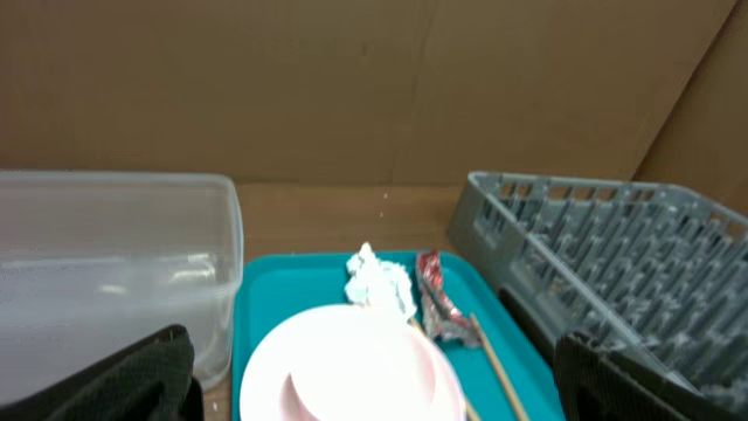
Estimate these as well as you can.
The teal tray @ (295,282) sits 18 inches from the camera.
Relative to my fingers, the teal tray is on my left.
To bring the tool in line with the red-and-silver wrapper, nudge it right.
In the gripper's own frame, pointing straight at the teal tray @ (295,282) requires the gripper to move down.
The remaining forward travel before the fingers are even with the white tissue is 11 inches.
